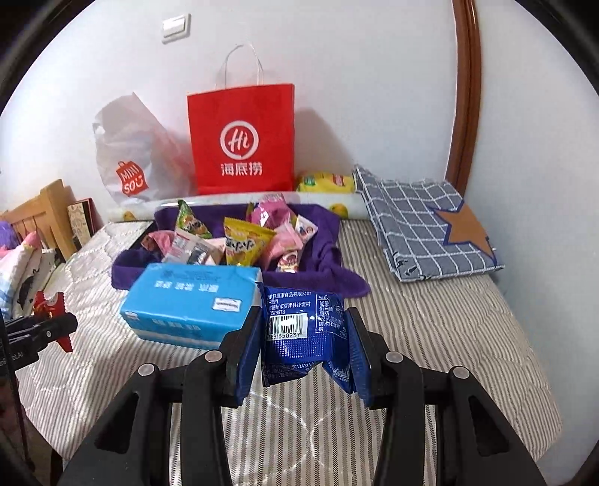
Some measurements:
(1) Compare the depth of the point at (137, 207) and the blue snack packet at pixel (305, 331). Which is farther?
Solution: point at (137, 207)
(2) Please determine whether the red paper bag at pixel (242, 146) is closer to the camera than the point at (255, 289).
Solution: Nope
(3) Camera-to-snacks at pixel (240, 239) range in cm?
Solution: 28.2
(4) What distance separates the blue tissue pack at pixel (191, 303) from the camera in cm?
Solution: 20.2
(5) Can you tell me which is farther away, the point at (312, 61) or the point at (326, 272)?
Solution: point at (312, 61)
